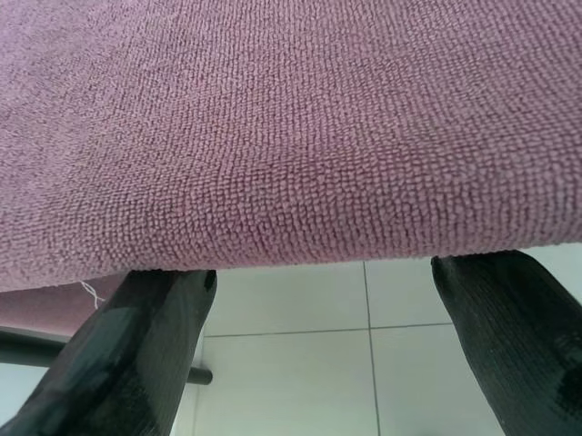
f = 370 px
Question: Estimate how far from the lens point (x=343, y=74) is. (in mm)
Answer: 80mm.

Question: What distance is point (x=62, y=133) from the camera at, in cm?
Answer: 9.2cm.

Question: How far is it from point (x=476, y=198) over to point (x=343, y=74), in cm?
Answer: 3.9cm.

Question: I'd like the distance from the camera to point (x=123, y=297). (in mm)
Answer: 67mm.

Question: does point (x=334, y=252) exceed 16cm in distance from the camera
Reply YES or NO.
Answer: NO.

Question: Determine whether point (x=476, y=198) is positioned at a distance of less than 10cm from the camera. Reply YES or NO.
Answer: YES.

